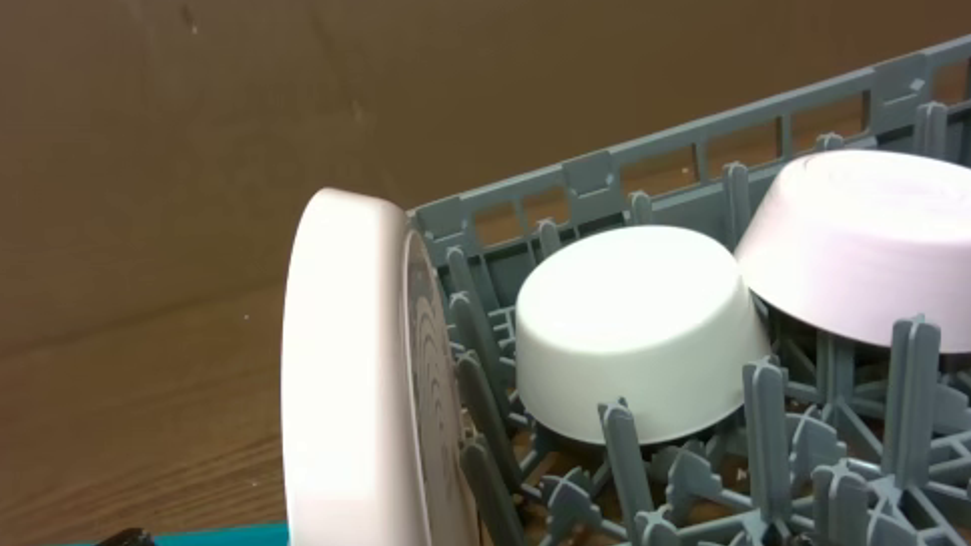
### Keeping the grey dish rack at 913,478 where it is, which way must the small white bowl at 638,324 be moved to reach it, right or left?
right

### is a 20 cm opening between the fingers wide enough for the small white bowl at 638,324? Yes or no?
yes

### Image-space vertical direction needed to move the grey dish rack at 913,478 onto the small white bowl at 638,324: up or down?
up

